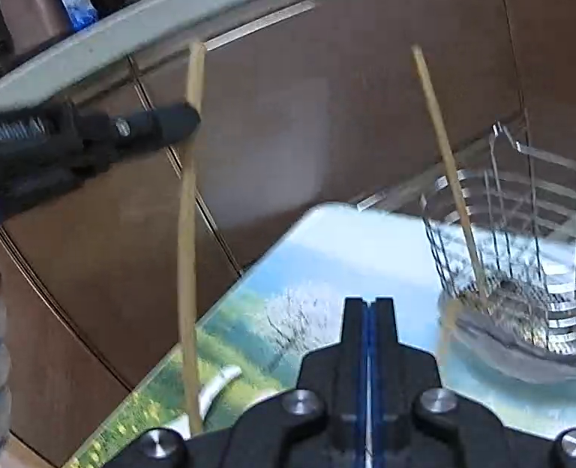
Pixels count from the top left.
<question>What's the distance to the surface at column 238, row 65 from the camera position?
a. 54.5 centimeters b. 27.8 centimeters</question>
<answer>a</answer>
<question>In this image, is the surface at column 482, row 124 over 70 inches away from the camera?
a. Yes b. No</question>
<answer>b</answer>
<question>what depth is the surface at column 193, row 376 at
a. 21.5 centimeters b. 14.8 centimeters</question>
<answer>a</answer>
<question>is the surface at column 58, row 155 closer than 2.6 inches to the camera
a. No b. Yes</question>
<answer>a</answer>
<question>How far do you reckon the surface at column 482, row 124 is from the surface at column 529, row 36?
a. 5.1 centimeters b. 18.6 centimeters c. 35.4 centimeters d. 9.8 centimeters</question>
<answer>b</answer>
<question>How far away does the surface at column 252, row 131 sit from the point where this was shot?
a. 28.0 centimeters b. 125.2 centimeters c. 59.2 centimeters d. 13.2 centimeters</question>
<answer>c</answer>
